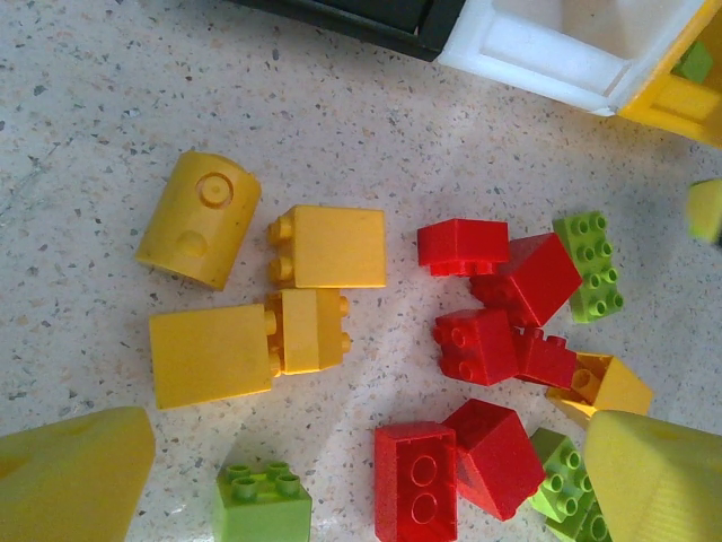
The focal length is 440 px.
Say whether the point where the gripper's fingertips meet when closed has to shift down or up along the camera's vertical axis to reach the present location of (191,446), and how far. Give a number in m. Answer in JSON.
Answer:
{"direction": "down", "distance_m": 0.036}

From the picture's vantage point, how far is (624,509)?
0.262ft

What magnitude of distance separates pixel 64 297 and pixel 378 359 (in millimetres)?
132

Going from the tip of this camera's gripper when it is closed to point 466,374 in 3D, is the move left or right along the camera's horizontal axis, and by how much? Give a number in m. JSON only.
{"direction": "right", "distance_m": 0.047}

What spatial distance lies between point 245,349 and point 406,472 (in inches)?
3.57

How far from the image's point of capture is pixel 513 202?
252 millimetres

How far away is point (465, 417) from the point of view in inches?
8.51

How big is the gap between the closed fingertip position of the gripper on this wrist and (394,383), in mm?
122

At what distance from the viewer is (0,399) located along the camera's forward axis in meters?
0.151

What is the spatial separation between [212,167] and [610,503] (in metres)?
0.150

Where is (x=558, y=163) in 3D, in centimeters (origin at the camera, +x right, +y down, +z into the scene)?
(12.2, -6.6, 26.9)

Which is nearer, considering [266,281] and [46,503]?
[46,503]

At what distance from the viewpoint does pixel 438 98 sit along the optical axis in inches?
9.31

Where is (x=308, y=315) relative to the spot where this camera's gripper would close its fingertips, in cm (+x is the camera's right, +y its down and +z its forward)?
(-2.1, -1.7, 7.3)

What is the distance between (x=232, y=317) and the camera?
0.505ft

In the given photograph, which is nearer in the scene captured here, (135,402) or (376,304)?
(135,402)

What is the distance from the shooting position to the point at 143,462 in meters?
0.091

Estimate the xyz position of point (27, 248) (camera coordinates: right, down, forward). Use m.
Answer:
(-0.121, -0.008, 0.157)

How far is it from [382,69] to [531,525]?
0.844 ft

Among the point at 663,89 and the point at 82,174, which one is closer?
the point at 82,174

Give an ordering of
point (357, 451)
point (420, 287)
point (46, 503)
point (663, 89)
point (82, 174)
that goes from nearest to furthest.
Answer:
point (46, 503) < point (82, 174) < point (357, 451) < point (420, 287) < point (663, 89)

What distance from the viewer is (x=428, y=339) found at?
22.2 centimetres

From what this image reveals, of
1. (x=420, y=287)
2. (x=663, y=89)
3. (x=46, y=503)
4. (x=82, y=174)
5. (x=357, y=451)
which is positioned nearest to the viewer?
(x=46, y=503)

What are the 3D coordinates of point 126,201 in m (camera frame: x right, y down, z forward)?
(-0.092, -0.027, 0.172)

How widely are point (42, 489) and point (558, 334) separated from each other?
0.254 meters

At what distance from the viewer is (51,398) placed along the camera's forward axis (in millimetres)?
157

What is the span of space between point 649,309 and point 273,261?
0.259m
